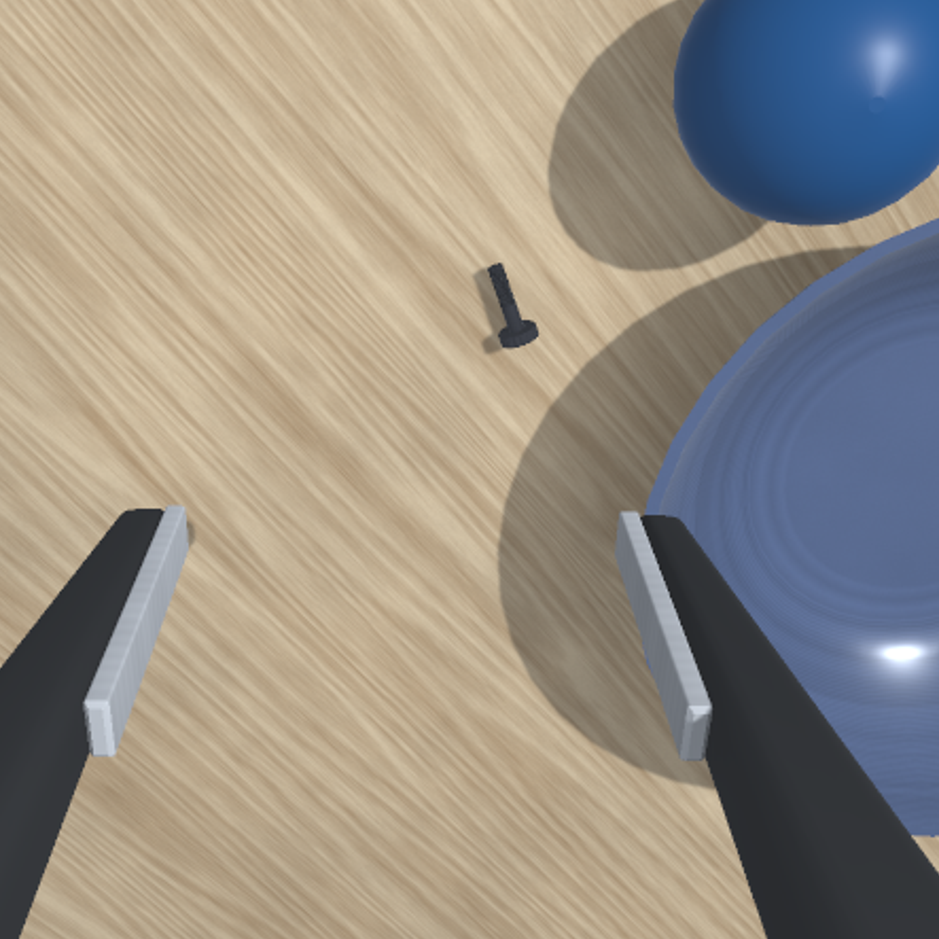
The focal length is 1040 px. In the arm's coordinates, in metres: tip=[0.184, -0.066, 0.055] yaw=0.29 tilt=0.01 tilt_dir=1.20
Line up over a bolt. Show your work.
Bolt: at (514, 321)
Where the gripper would land: (404, 228)
Gap right in the image ≈ 0.026 m
Gap up in the image ≈ -0.020 m
Image right, in the arm's axes = (cos(yaw), sin(yaw)) = (cos(0.29), sin(0.29)) = (0.958, 0.286)
Image up, in the arm's axes = (-sin(yaw), cos(yaw)) = (-0.286, 0.958)
Move = gap right × image right + gap up × image up = 0.026 × (0.958, 0.286) + (-0.020) × (-0.286, 0.958) = (0.031, -0.012) m
Target = tip + move = (0.184, -0.066) + (0.031, -0.012) = (0.215, -0.078) m
Distance to move = √(0.031² + (-0.012)²) = 0.033 m
Lined up before moving (within 0.02 m)? 0.033 ≥ 0.02, so no
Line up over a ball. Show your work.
Ball: at (825, 77)
Where the gripper would land: (404, 228)
Gap right in the image ≈ 0.073 m
Gap up in the image ≈ 0.043 m
Image right, in the arm's axes = (cos(yaw), sin(yaw)) = (cos(0.29), sin(0.29)) = (0.958, 0.286)
Image up, in the arm's axes = (-sin(yaw), cos(yaw)) = (-0.286, 0.958)
Move = gap right × image right + gap up × image up = 0.073 × (0.958, 0.286) + 0.043 × (-0.286, 0.958) = (0.058, 0.062) m
Target = tip + move = (0.184, -0.066) + (0.058, 0.062) = (0.242, -0.004) m
Distance to move = √(0.058² + 0.062²) = 0.085 m
Lined up before moving (within 0.02 m)? 0.085 ≥ 0.02, so no
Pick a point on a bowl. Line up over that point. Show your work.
Bowl: at (884, 507)
Where the gripper would land: (404, 228)
Gap right in the image ≈ 0.128 m
Gap up in the image ≈ -0.073 m
Image right, in the arm's axes = (cos(yaw), sin(yaw)) = (cos(0.29), sin(0.29)) = (0.958, 0.286)
Image up, in the arm's axes = (-sin(yaw), cos(yaw)) = (-0.286, 0.958)
Move = gap right × image right + gap up × image up = 0.128 × (0.958, 0.286) + (-0.073) × (-0.286, 0.958) = (0.144, -0.033) m
Target = tip + move = (0.184, -0.066) + (0.144, -0.033) = (0.328, -0.099) m
Distance to move = √(0.144² + (-0.033)²) = 0.148 m
Lined up before moving (within 0.02 m)? 0.148 ≥ 0.02, so no
